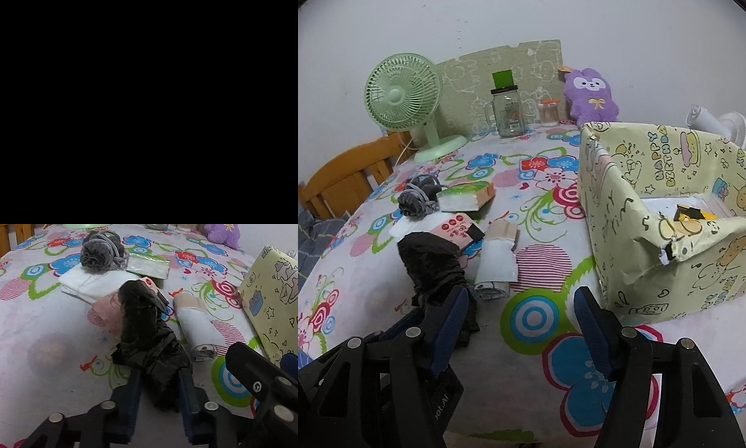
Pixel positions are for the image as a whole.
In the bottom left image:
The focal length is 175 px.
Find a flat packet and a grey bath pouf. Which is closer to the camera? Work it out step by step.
Flat packet: pixel (149, 267), depth ≈ 20.0 cm
Grey bath pouf: pixel (99, 251), depth ≈ 17.6 cm
Depths: 17.6 < 20.0
Closer: grey bath pouf
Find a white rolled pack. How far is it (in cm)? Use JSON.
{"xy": [198, 328], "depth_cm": 15.8}
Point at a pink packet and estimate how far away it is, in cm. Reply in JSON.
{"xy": [106, 311], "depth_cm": 14.3}
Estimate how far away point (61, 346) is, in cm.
13.9
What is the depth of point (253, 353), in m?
0.086
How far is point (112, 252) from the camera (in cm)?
18.6
